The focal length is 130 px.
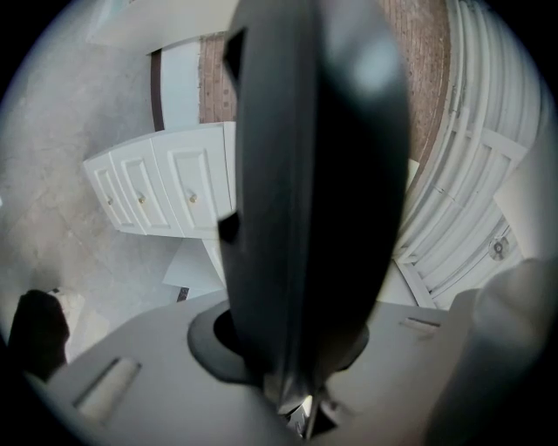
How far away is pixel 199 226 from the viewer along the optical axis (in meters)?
0.430

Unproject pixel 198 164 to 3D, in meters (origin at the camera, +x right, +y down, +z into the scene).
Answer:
(-0.217, -0.152, 0.298)

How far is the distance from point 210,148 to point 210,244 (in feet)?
1.195

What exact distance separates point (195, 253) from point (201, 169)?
1026 millimetres

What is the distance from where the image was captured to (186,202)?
366 mm

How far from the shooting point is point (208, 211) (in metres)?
0.394

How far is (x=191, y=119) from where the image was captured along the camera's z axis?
0.234 m

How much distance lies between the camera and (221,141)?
271mm

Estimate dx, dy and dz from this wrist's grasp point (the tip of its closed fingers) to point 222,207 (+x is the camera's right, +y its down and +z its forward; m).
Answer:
(-0.189, -0.097, 0.282)

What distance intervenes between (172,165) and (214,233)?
266 mm

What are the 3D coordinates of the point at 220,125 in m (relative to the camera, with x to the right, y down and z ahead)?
(-0.139, -0.224, 0.248)

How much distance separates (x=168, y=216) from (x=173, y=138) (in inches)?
10.83

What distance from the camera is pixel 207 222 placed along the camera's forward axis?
423 mm

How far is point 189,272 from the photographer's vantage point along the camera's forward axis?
36.02 inches

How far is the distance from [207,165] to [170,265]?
1095 mm

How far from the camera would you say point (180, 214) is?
1.289 ft

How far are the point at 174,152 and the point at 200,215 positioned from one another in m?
0.212

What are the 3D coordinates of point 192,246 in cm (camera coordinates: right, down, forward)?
(-83.2, 23.9, 109.5)

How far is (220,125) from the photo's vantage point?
0.249m
